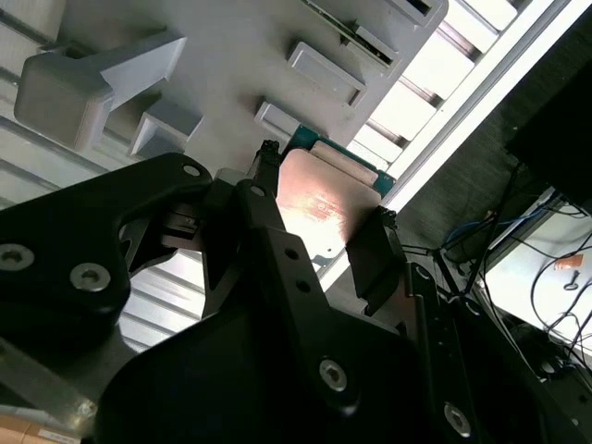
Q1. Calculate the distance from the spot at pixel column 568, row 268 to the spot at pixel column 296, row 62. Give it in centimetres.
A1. 143.3 cm

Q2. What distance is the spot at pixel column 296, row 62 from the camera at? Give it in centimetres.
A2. 25.0 cm

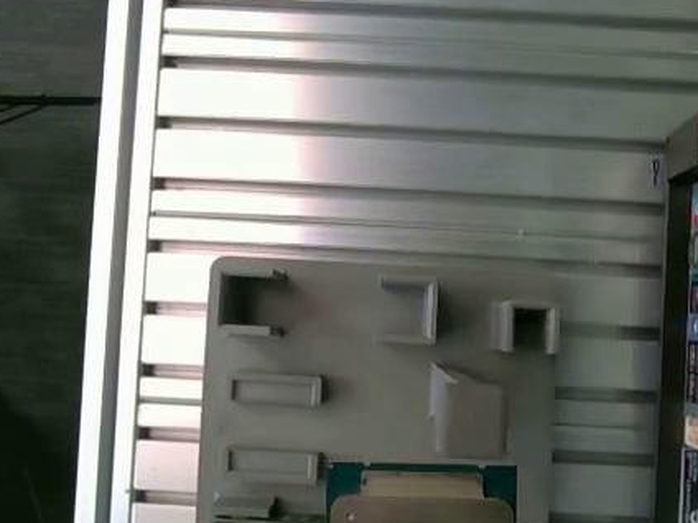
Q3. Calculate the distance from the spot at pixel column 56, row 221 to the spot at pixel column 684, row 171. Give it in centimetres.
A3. 121.5 cm

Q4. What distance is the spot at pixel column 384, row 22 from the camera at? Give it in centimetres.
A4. 43.0 cm

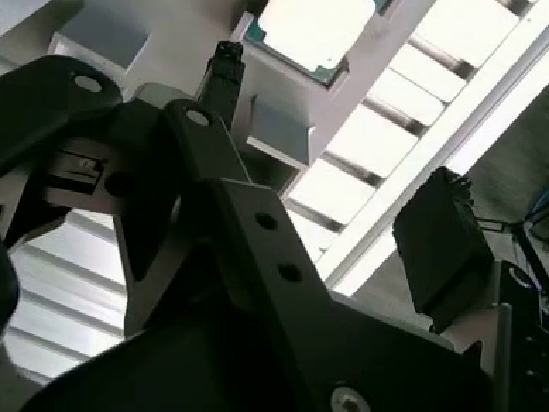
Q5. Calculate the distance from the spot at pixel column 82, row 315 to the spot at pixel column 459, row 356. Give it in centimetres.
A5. 35.4 cm

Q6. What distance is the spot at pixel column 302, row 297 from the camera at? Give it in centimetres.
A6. 7.6 cm

